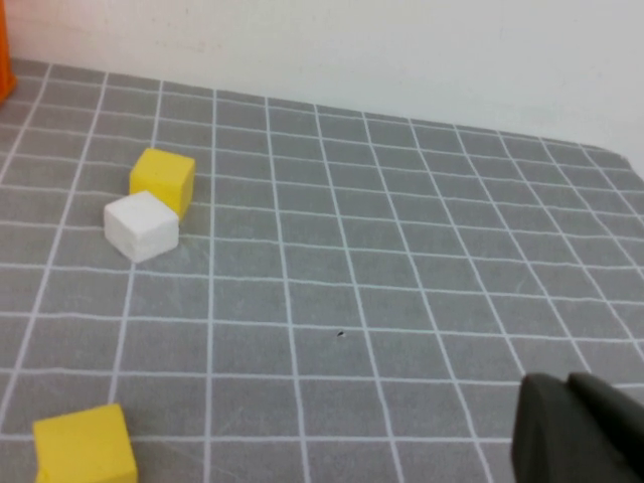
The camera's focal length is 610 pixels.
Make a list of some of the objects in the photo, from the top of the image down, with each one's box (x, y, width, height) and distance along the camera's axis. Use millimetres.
yellow cube: [130, 148, 65, 71]; 402 mm
white cube: [104, 191, 75, 72]; 371 mm
yellow cube: [33, 405, 105, 78]; 251 mm

